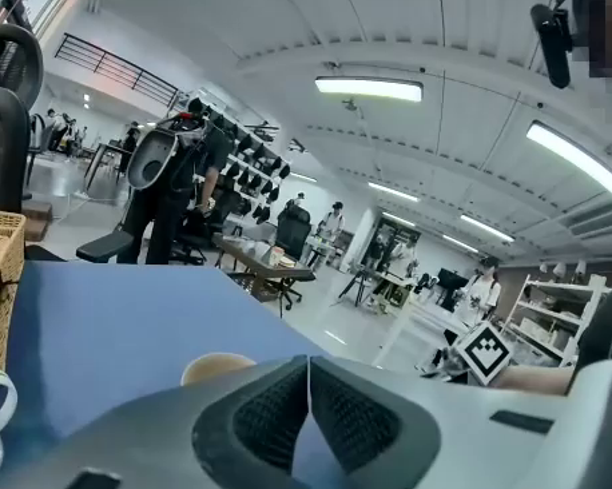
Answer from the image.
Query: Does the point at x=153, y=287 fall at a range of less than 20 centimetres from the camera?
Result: no
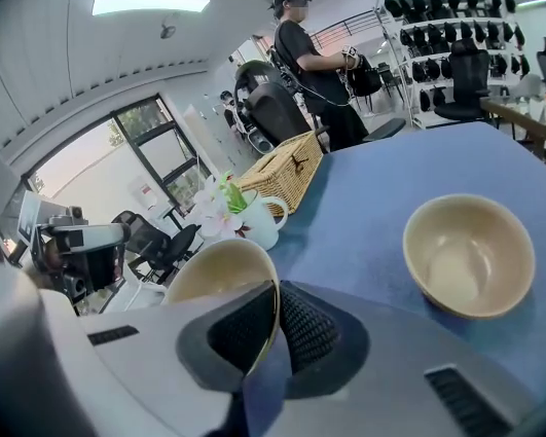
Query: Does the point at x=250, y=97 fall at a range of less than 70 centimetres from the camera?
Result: yes
